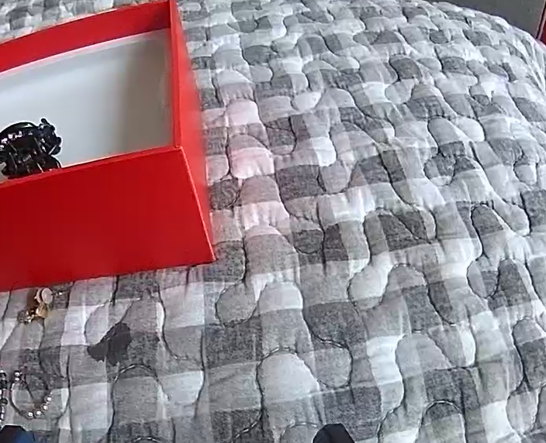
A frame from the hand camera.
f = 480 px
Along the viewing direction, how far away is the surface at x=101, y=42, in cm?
18.4
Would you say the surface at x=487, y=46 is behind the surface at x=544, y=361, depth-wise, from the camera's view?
Yes.
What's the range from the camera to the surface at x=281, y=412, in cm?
13.6
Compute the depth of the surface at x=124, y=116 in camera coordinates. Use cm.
15.9
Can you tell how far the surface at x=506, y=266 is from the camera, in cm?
16.7
